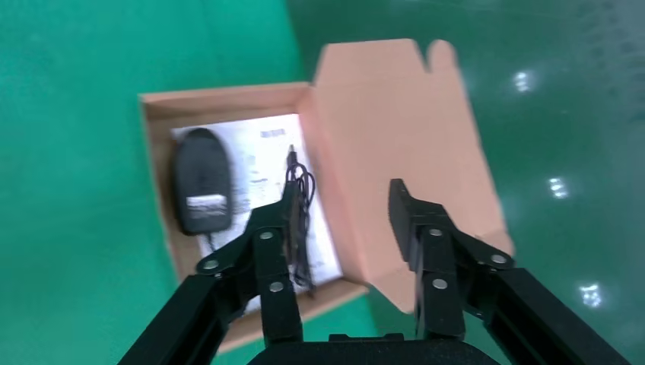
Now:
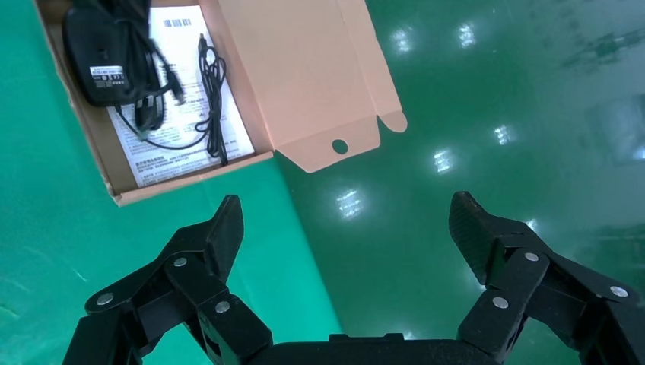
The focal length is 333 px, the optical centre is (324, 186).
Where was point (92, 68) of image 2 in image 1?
[189, 199]
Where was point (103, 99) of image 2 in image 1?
[196, 230]
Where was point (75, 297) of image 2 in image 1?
out of view
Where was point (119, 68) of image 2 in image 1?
[217, 197]
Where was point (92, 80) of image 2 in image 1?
[188, 211]
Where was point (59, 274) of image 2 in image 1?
out of view
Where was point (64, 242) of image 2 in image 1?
out of view
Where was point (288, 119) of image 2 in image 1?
[383, 245]
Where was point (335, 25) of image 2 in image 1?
[436, 136]
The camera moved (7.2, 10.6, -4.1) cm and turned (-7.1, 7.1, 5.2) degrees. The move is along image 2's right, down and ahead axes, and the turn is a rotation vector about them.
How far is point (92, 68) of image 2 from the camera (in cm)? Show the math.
In image 1: (189, 199)
Lens distortion: small
Corrected for the turn = (189, 199) rotated by (7.1, -7.1, -5.2) degrees = (138, 172)
Parallax in y = 172 - 68 = 104 px
Pixels from centre = 172 - 186 = -14 px
Depth = (focal length * move down - pixels from centre * move ahead) / parallax = (333 * 10.6 - (-14) * (-4.1)) / 104 = (3529.8 - 57.4) / 104 = 3472.4 / 104 = 33.4 cm
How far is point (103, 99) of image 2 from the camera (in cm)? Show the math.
In image 1: (196, 230)
Lens distortion: small
Corrected for the turn = (196, 230) rotated by (7.1, -7.1, -5.2) degrees = (151, 204)
Parallax in y = 204 - 99 = 105 px
Pixels from centre = 204 - 186 = 18 px
Depth = (focal length * move down - pixels from centre * move ahead) / parallax = (333 * 10.6 - 18 * (-4.1)) / 105 = (3529.8 - (-73.8)) / 105 = 3603.6 / 105 = 34.3 cm
